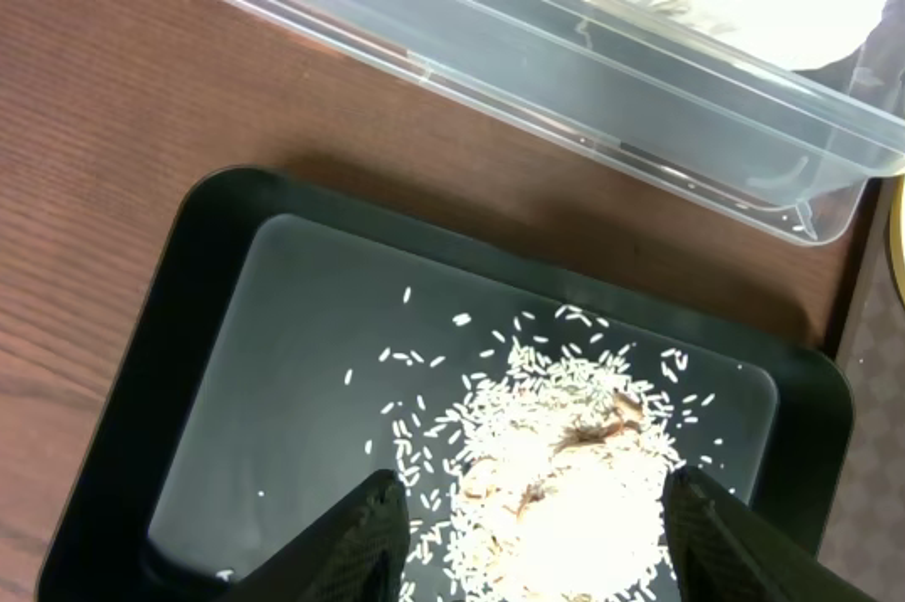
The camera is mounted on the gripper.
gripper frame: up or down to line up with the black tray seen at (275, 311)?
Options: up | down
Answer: down
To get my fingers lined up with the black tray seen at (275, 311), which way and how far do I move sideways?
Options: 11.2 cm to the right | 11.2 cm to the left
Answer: 11.2 cm to the left
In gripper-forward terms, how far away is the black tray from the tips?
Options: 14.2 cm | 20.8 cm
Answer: 14.2 cm
